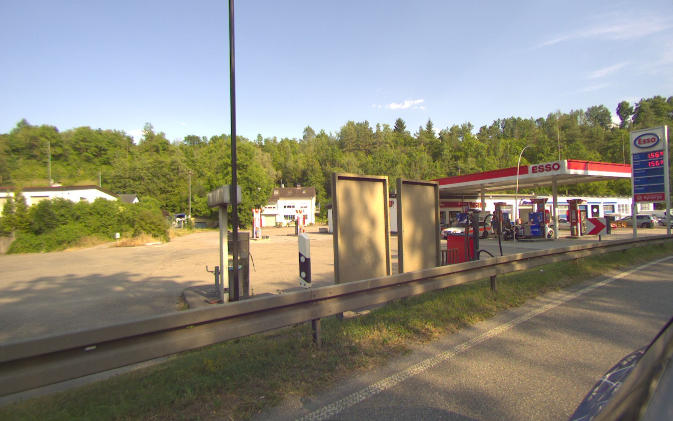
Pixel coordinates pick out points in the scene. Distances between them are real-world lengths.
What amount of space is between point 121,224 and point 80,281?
39.2 meters

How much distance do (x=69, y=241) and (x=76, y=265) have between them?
24.8 meters

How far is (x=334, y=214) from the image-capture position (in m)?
5.20

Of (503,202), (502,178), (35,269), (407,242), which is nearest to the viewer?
(407,242)

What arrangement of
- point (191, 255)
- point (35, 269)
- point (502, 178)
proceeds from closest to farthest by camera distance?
point (35, 269), point (191, 255), point (502, 178)

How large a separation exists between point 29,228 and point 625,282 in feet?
162

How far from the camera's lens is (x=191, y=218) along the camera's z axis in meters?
72.1

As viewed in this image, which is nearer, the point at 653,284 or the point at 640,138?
the point at 653,284

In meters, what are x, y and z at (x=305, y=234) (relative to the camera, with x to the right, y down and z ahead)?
(-0.28, 0.28, 3.61)

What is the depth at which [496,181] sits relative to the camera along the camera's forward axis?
30.6m

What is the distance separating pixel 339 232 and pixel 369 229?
754 millimetres

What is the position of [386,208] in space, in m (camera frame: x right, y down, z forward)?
(0.94, 0.04, 6.01)

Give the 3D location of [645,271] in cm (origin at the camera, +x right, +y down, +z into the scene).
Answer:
(769, 152, 852)

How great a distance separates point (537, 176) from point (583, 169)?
160 inches

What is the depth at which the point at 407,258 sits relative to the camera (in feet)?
20.8

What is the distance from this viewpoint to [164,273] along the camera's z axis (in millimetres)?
12767

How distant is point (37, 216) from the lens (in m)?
36.0

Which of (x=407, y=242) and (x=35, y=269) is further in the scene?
(x=35, y=269)

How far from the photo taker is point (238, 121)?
4425 millimetres

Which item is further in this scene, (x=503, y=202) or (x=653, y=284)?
(x=503, y=202)

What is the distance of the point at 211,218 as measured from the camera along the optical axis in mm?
66222

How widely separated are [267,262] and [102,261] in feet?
27.2

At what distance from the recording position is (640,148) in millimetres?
21985
